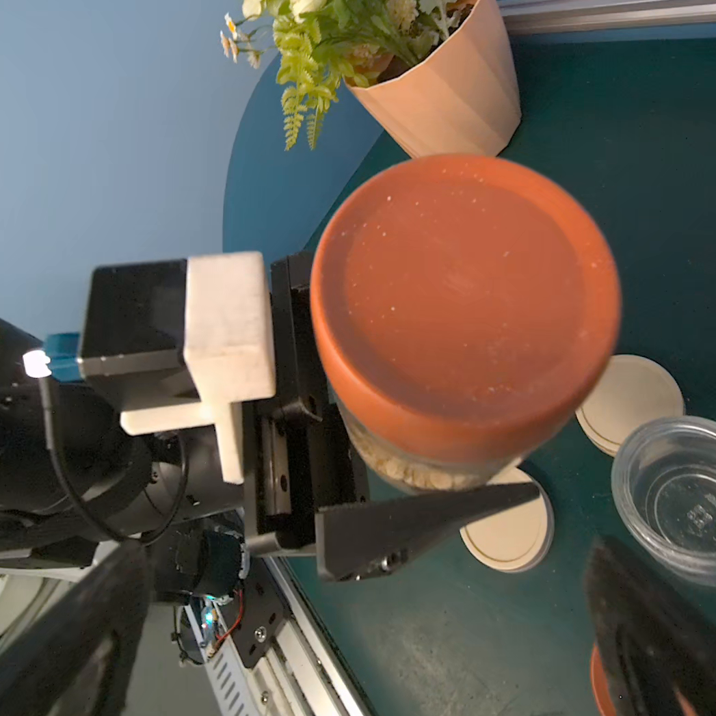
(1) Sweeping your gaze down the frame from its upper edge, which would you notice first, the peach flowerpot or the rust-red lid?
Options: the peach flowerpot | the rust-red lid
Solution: the peach flowerpot
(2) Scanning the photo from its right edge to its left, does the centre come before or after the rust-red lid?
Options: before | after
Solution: after
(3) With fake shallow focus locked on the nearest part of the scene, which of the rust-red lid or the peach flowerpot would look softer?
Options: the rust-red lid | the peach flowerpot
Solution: the peach flowerpot
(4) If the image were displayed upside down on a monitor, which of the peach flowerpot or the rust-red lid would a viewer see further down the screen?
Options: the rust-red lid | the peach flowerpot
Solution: the peach flowerpot
